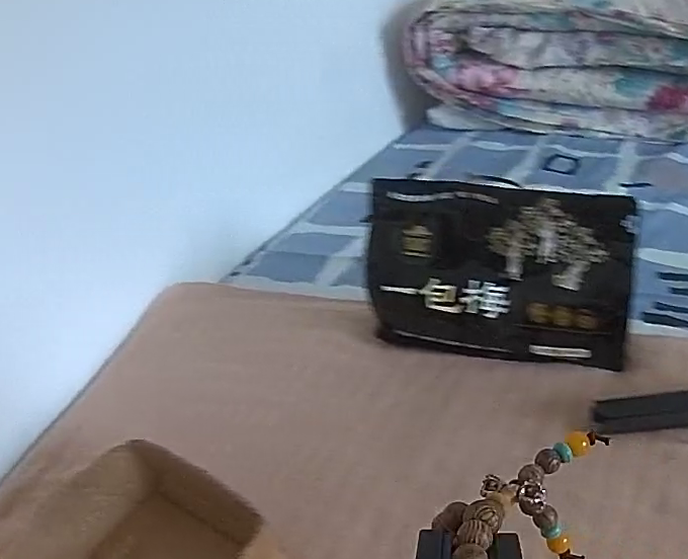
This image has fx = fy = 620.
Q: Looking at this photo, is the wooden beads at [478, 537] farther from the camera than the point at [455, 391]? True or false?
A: False.
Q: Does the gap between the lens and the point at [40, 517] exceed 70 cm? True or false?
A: False.
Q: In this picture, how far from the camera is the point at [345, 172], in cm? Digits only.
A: 107.4
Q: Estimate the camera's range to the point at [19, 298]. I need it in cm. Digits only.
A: 58.3
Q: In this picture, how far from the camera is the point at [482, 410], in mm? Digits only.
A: 490
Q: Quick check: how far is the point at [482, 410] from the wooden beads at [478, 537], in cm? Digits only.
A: 39.2
